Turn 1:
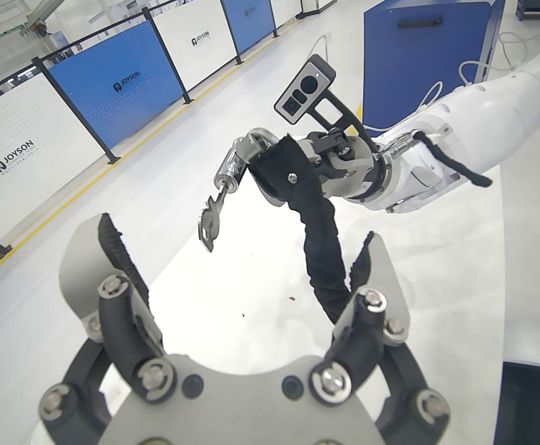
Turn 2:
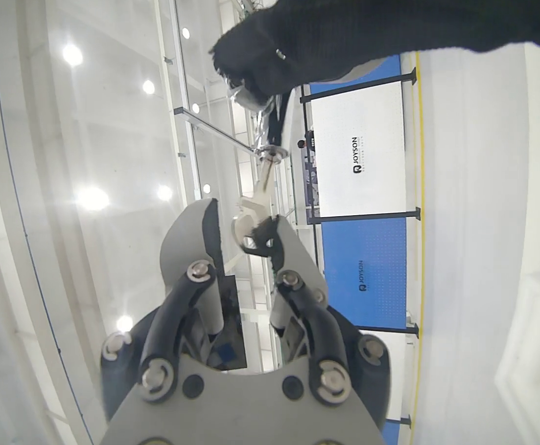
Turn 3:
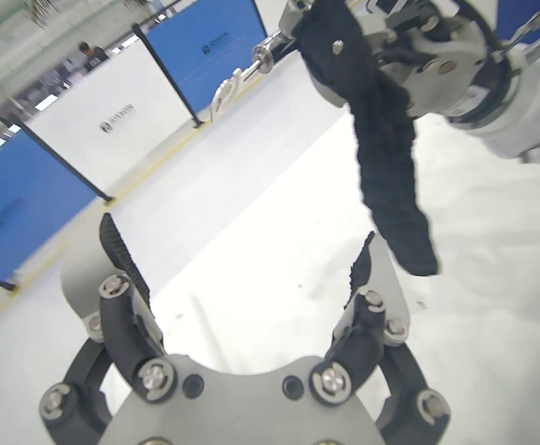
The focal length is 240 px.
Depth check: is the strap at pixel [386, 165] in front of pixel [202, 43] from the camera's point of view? Yes
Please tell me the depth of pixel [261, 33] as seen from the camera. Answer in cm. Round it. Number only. 292
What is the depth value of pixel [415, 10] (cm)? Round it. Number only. 14
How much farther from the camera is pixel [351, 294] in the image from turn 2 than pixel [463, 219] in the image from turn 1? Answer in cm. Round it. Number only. 257
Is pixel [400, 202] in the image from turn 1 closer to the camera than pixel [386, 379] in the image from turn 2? No
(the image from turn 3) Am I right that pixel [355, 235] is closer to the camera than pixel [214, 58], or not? Yes
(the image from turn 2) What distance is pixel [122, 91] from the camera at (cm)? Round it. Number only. 365
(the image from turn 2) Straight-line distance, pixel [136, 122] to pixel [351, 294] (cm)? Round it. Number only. 439
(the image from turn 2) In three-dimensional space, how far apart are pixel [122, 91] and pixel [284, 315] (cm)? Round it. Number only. 491
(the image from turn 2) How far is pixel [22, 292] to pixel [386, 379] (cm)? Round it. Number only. 424
